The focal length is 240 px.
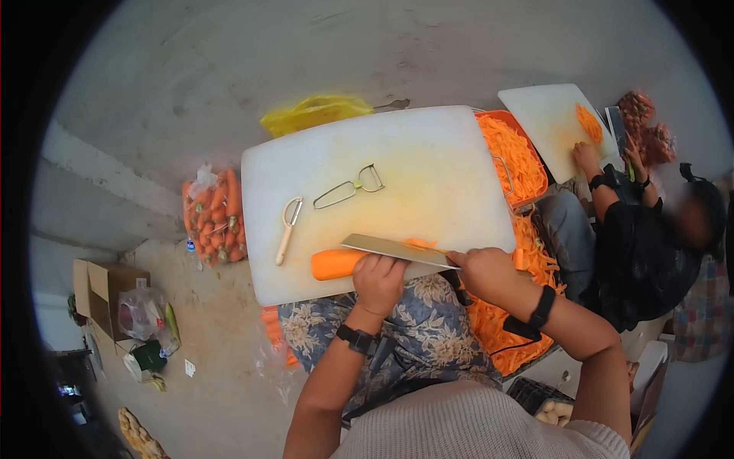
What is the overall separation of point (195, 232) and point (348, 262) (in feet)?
2.19

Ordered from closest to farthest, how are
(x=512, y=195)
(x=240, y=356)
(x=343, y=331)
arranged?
(x=343, y=331), (x=512, y=195), (x=240, y=356)

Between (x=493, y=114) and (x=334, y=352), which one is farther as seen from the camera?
(x=493, y=114)

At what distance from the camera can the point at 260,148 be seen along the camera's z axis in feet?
1.42

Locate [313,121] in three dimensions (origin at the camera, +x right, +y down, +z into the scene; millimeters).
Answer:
(-239, -388, 652)

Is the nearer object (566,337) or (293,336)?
(566,337)

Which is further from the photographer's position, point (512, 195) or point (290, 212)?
point (512, 195)

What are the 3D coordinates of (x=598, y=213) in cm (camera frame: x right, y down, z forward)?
(57.0, -8.1, 44.0)

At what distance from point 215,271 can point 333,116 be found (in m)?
0.82

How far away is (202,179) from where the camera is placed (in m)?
0.56

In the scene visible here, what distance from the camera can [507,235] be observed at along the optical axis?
44.4 centimetres

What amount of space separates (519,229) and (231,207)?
0.94m

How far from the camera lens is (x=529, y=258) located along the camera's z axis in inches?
24.42

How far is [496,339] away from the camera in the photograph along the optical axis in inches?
21.73

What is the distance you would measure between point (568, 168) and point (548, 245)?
0.26 meters

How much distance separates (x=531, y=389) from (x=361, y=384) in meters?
0.75

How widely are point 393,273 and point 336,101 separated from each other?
0.56m

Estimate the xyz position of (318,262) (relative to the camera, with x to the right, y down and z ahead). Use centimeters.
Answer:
(-11.8, 3.4, 38.7)

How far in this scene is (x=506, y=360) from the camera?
0.57 metres

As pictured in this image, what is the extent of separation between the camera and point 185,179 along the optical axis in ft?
2.00

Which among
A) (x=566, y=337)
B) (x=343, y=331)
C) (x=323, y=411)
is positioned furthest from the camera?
(x=343, y=331)

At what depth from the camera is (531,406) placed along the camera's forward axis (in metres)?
0.60

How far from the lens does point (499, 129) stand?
0.56m
